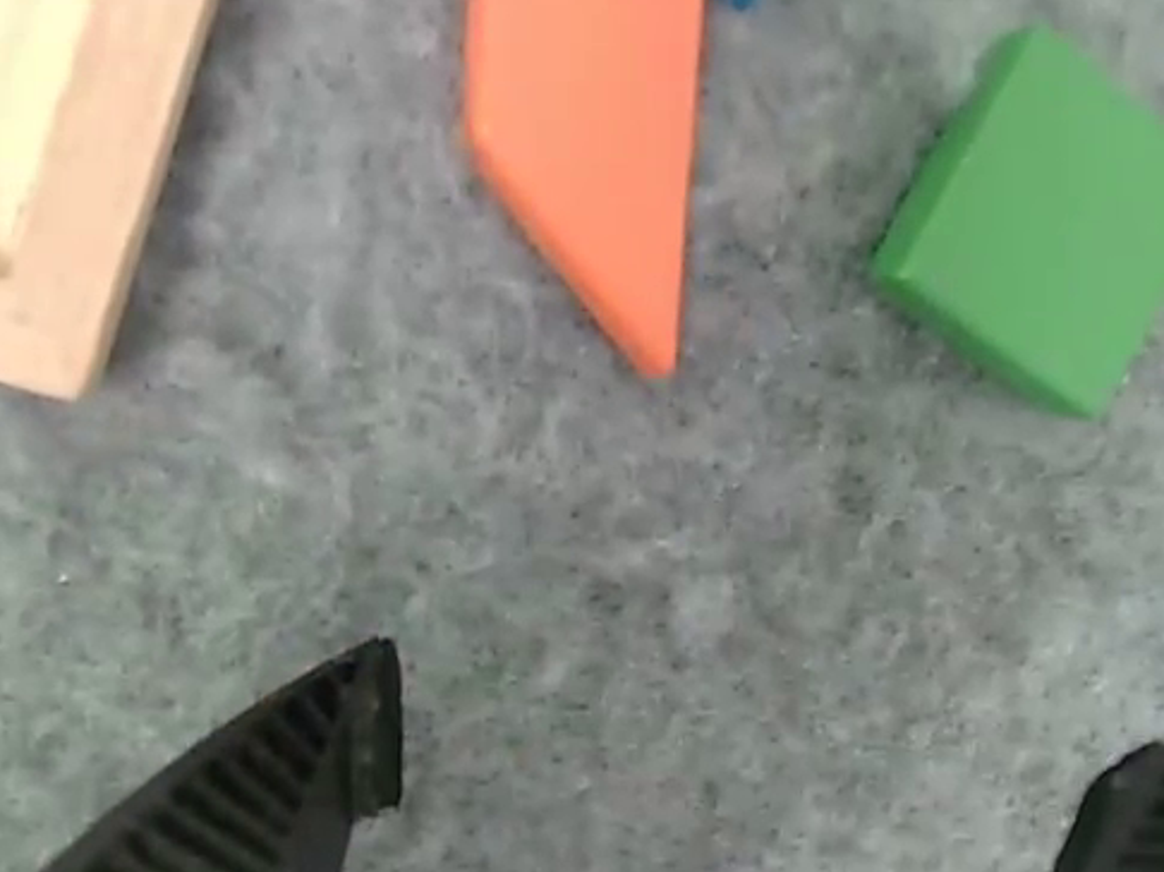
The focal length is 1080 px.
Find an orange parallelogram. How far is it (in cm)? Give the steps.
Pixel: (587, 123)
Endpoints: (473, 152), (693, 152)
Apparent span = 693 - 473 = 220 px
Actual span ≈ 2.5 cm
Depth = focal length * actual span / apparent span = 1080 * 2.5 / 220 = 12.3 cm
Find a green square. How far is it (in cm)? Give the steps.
Pixel: (1043, 216)
Endpoints: (968, 354), (1130, 100)
Apparent span = sqrt((1130 - 968)^2 + (354 - 100)^2) = 301 px
Actual span ≈ 3.6 cm
Depth = focal length * actual span / apparent span = 1080 * 3.6 / 301 = 12.9 cm
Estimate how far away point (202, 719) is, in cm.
12.6
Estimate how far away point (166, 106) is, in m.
0.11
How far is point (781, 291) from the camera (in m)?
0.14
